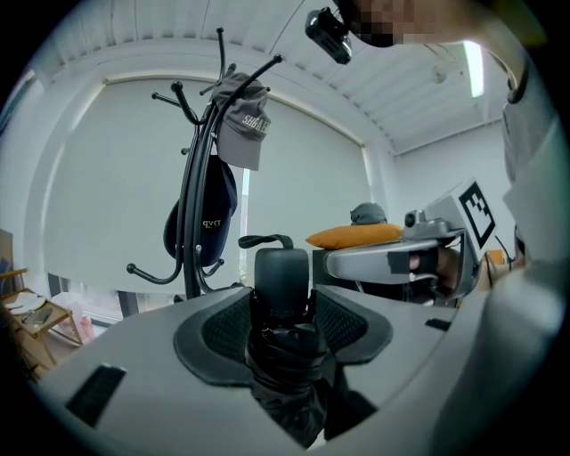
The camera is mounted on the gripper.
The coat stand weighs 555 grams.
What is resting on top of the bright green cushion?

The cushion is orange, not green, and a grey cap-like item rests on it.

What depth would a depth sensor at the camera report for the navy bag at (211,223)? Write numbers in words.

twelve inches

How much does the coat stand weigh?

The coat stand weighs 555 grams.

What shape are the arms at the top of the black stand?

They are curved hooks with rounded ends.

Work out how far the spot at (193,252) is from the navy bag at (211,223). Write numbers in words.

four inches

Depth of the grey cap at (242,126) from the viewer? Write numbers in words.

ten inches

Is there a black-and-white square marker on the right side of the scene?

Yes, there is.

